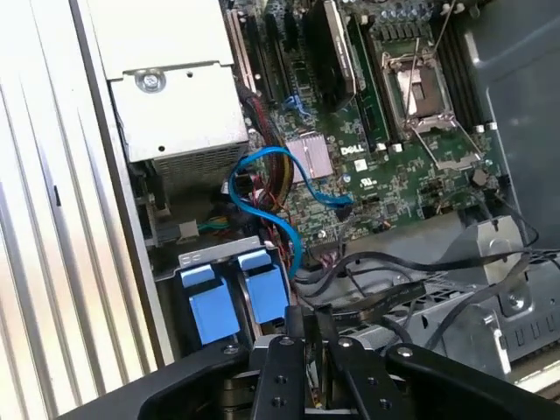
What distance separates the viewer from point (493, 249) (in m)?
0.300

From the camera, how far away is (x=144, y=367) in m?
0.319

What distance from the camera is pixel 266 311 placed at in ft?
0.621

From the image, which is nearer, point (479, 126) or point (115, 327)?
point (115, 327)

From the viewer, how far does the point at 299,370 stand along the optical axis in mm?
89

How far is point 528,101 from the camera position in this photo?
371 mm

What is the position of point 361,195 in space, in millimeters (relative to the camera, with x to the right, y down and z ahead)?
(86, -20, 362)

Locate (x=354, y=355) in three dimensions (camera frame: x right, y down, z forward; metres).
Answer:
(0.021, 0.040, 0.098)

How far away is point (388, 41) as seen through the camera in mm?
385

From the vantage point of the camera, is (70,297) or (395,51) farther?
(395,51)

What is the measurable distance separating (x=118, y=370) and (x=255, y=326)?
7.67 inches

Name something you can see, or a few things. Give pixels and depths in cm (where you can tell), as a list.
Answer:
- light blue cable (234, 187)
- disk (264, 293): 19.0 cm

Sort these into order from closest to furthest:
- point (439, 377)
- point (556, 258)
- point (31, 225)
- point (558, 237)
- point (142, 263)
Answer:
point (439, 377)
point (142, 263)
point (31, 225)
point (556, 258)
point (558, 237)

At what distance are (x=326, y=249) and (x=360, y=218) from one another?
0.052m

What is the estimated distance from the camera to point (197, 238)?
24.3 cm

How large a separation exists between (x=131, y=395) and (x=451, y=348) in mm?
262

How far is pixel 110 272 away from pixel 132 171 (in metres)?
0.174

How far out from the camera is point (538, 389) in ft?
0.718
